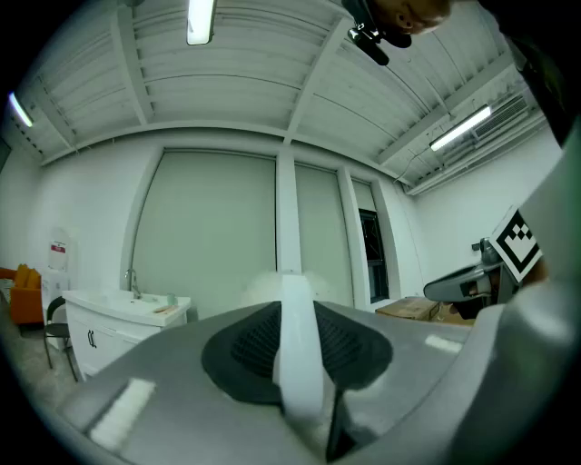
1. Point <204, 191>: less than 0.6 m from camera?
No
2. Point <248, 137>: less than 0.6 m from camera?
No
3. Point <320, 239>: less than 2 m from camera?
Yes
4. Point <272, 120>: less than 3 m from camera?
Yes
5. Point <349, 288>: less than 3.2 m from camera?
Yes
